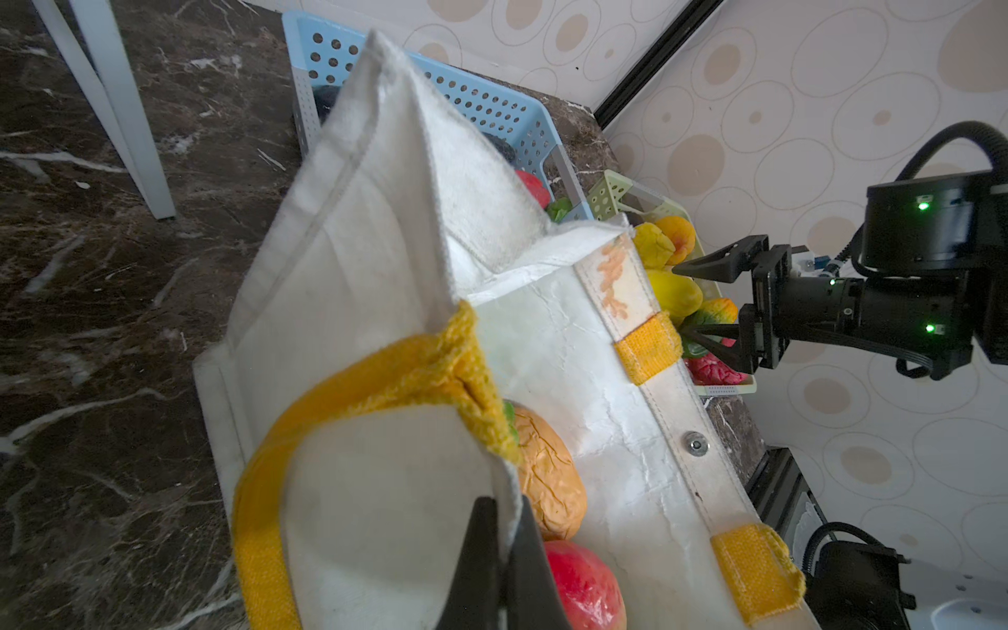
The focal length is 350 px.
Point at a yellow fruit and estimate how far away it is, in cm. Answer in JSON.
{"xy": [677, 292], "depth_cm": 45.7}
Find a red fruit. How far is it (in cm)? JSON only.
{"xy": [583, 576], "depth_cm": 19.7}
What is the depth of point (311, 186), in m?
0.108
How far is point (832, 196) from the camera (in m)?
0.555
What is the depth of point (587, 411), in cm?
26.1
